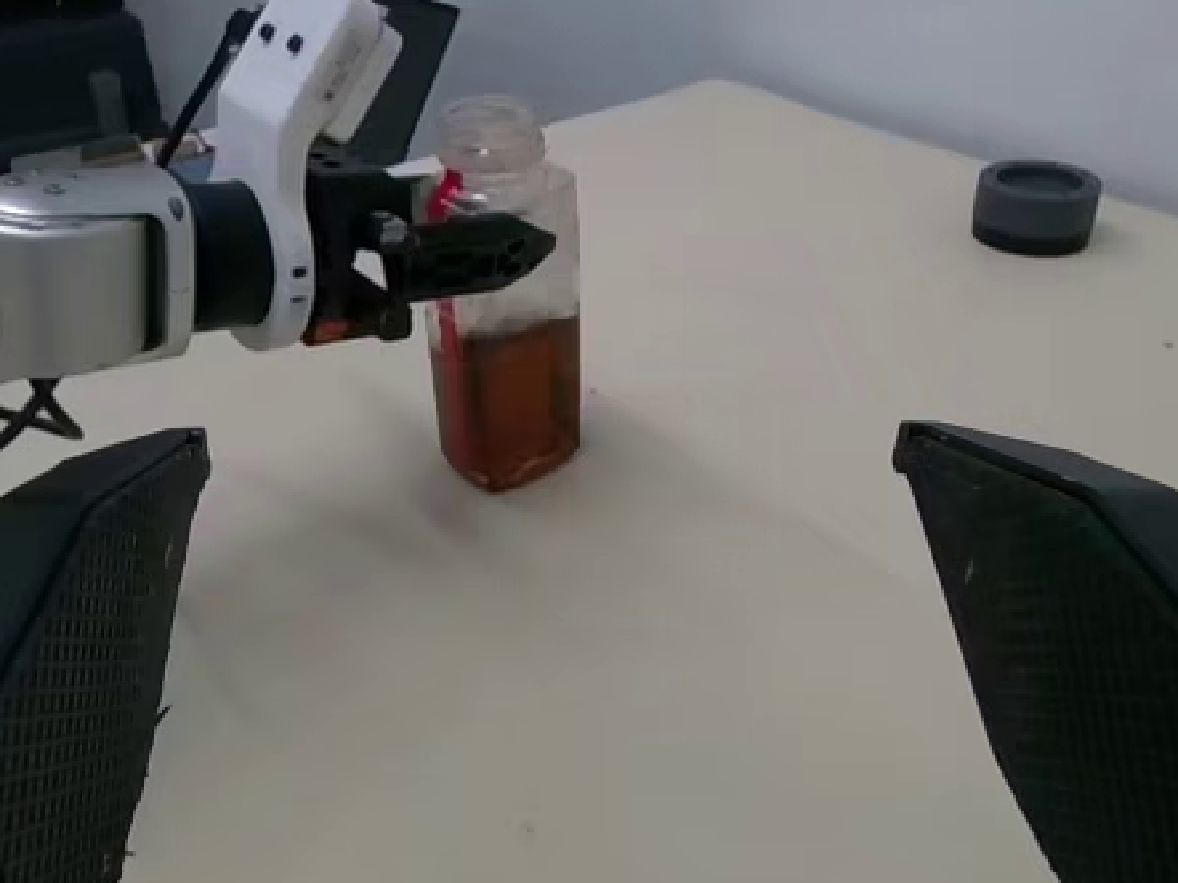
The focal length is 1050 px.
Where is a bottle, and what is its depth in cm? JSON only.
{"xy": [506, 347], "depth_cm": 39.0}
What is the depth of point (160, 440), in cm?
9.7
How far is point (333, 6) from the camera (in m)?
0.299
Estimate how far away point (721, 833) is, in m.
0.289
